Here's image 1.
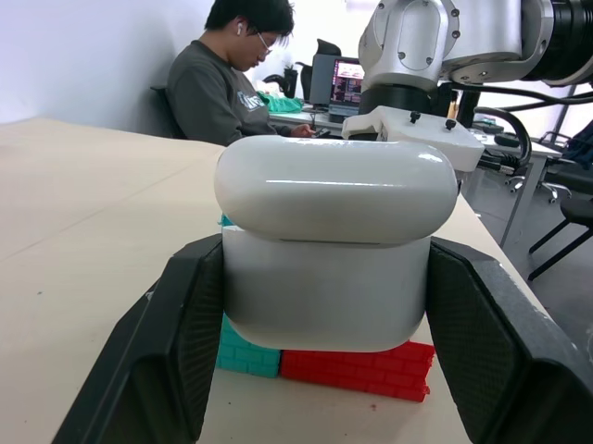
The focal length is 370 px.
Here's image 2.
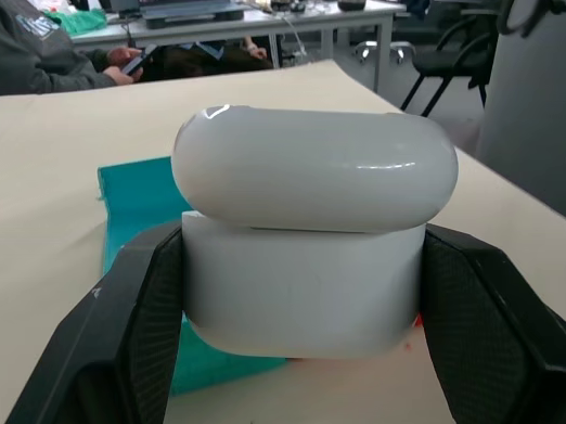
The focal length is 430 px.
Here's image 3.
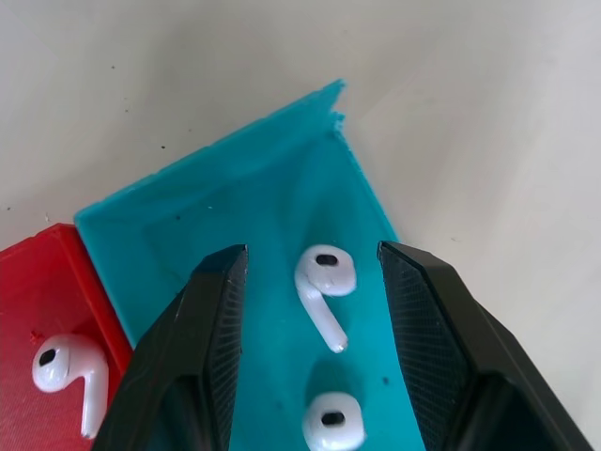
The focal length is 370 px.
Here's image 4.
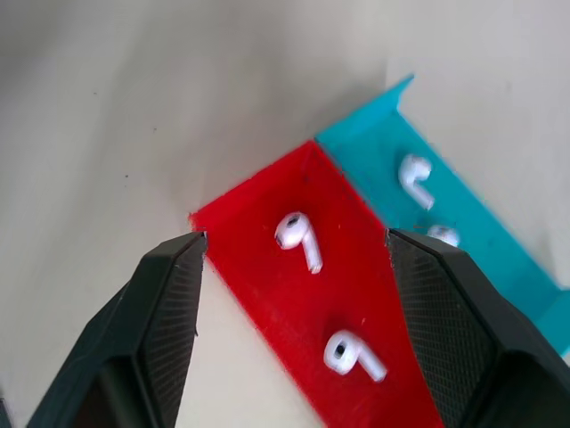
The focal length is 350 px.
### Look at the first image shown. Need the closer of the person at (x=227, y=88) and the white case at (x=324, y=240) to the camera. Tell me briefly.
The white case, it seems.

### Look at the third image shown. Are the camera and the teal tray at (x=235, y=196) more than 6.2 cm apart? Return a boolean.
True

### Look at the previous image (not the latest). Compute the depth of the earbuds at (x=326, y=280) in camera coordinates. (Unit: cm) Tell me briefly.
Maybe 10.8 cm.

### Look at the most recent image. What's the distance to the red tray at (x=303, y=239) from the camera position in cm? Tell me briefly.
That's 17.9 cm.

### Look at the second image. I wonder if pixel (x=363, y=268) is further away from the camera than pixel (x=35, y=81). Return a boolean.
False

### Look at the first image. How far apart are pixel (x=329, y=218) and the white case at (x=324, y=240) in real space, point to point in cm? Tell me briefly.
Just about 0.7 cm.

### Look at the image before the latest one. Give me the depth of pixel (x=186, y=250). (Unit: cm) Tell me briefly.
Roughly 12.0 cm from the viewpoint.

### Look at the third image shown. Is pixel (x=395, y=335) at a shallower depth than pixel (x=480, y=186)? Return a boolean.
True

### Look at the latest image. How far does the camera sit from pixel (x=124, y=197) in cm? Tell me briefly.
Roughly 19.6 cm.

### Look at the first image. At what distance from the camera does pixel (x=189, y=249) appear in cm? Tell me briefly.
It's roughly 8.6 cm from the lens.

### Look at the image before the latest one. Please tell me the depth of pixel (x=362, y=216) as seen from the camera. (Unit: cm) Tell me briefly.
About 11.9 cm from the camera.

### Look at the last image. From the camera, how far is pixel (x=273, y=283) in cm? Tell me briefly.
The camera is 18.1 cm from pixel (x=273, y=283).

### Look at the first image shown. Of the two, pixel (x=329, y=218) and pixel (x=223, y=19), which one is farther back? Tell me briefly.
Pixel (x=223, y=19).

